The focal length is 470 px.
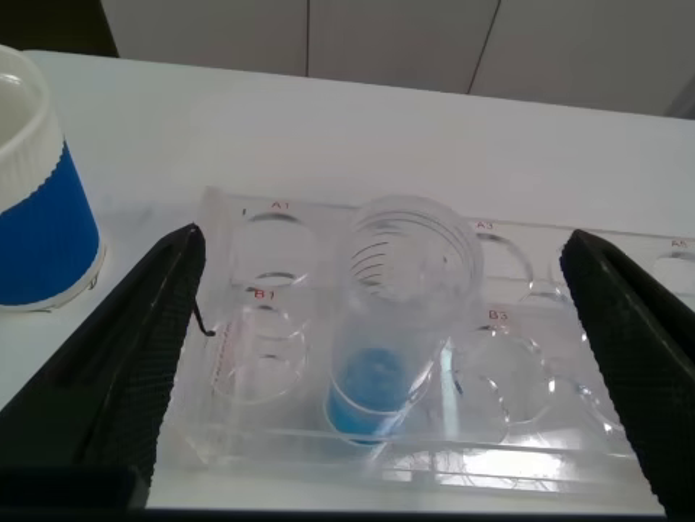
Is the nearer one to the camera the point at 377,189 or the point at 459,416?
the point at 459,416

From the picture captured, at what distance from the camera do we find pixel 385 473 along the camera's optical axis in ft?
0.593

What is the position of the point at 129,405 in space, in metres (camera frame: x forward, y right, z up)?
(0.077, -0.036, -0.024)

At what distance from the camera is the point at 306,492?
0.575 feet

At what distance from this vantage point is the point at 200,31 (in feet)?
3.122

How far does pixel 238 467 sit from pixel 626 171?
10.76 inches

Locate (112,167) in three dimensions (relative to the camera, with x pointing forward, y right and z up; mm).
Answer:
(257, -131, 52)

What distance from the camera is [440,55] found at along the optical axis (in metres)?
1.010

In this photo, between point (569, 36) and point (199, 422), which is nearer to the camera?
point (199, 422)

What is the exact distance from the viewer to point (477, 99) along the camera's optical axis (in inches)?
12.31

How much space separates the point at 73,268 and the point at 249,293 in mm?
104

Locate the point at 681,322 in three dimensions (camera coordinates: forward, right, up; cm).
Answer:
(8.6, 6.1, -1.1)

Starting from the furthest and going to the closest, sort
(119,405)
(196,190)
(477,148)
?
(477,148) → (196,190) → (119,405)

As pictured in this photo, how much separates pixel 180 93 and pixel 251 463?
0.230 metres

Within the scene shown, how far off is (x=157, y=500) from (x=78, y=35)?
1.864 meters

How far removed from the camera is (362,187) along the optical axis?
265 millimetres

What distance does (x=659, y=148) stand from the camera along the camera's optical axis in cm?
30.2

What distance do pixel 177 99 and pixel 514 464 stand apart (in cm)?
27.4

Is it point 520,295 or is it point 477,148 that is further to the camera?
point 477,148

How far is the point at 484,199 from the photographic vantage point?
0.872ft

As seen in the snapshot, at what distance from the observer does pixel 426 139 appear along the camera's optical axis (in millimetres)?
288

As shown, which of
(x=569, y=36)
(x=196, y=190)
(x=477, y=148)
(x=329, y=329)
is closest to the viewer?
(x=329, y=329)
